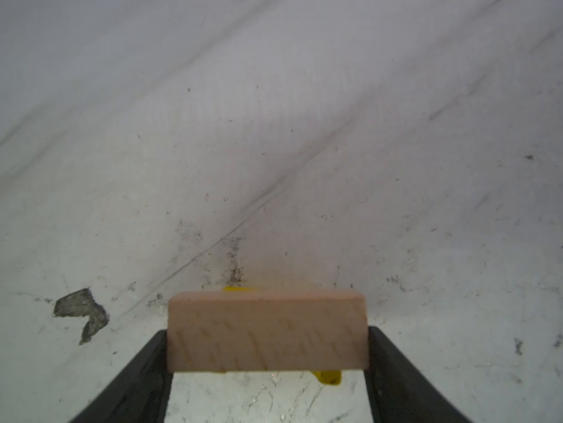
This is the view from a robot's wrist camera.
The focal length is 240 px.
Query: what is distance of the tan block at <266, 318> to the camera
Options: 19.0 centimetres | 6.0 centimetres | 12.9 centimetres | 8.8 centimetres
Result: 8.8 centimetres
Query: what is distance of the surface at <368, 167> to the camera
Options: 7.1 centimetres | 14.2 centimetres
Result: 14.2 centimetres
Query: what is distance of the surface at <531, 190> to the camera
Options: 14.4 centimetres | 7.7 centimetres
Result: 14.4 centimetres
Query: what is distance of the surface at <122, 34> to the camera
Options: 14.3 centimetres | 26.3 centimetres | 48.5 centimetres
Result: 14.3 centimetres
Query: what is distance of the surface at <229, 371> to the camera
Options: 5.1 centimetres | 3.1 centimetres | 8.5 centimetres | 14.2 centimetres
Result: 8.5 centimetres
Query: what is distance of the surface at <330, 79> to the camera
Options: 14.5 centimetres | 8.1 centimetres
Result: 14.5 centimetres
